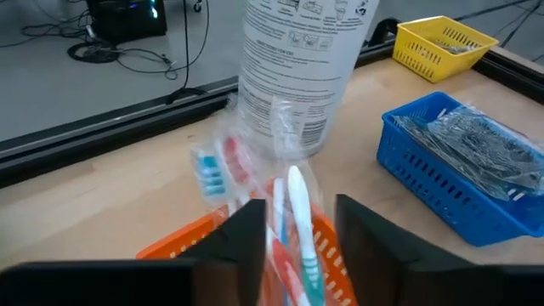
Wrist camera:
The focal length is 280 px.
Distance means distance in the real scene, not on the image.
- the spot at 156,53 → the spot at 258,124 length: 1896 millimeters
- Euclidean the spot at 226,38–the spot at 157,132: 2016 millimeters
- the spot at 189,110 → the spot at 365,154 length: 205 millimeters
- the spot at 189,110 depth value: 304 millimeters
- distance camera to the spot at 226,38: 2096 millimeters
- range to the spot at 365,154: 318 millimeters
